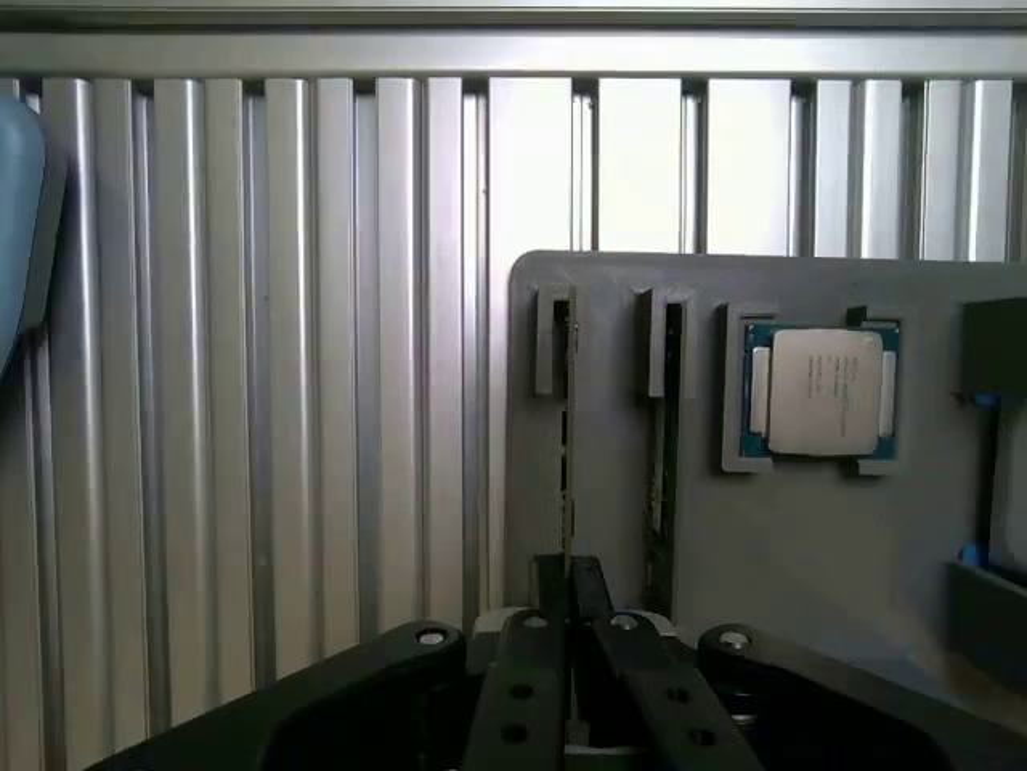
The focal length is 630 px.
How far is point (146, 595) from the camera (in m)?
0.234
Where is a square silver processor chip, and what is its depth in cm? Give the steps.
Location: (825, 370)
Edges: (822, 456), (828, 330)
Apparent span = sqrt((828 - 822)^2 + (456 - 330)^2) = 126 px
Real span: about 4.2 cm
Depth = focal length * real span / apparent span = 630 * 4.2 / 126 = 21.0 cm
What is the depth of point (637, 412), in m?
0.224
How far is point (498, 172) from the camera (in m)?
0.227
